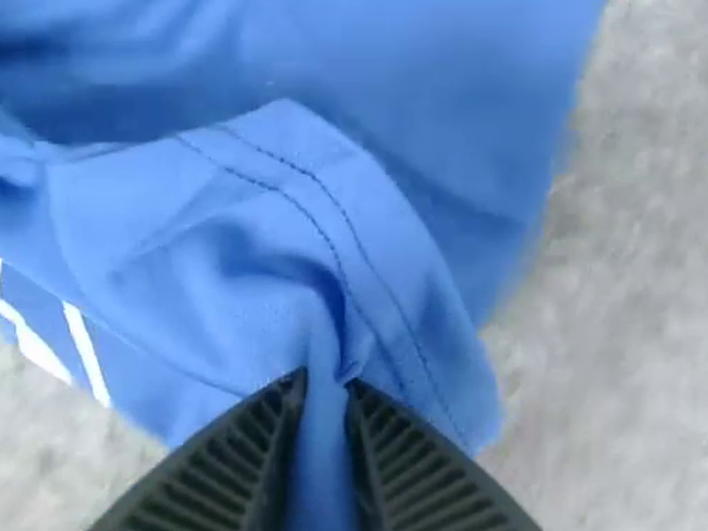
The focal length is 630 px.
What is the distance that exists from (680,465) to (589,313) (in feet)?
0.266

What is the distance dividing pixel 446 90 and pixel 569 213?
65mm

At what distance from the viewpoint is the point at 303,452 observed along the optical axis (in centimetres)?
12.2

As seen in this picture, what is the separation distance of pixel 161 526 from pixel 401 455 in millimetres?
40

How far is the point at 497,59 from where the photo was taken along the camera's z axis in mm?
207

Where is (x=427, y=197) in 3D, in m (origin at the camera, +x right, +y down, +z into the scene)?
(0.025, -0.023, 0.213)

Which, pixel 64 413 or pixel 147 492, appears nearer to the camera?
pixel 147 492

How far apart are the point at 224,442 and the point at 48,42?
154 millimetres

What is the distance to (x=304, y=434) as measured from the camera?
12.4 centimetres

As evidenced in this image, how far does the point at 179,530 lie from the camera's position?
0.284 feet

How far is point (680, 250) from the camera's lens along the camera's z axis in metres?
0.236

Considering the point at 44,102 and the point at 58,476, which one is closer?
the point at 44,102

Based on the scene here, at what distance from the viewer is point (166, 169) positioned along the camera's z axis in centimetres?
16.6

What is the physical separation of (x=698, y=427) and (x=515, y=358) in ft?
0.278

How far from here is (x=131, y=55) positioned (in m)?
0.202

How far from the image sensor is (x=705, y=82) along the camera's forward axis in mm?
222

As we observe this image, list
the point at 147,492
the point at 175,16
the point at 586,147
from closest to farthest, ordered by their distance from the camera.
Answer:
the point at 147,492 < the point at 175,16 < the point at 586,147

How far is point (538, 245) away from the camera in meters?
0.232

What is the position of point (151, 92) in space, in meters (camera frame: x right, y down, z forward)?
(-0.064, -0.054, 0.205)

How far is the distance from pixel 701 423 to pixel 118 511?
0.793 feet

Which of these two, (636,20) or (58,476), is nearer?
(636,20)

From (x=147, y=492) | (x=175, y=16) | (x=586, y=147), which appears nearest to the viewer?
(x=147, y=492)

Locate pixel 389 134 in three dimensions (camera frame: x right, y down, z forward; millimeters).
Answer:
(12, -43, 209)
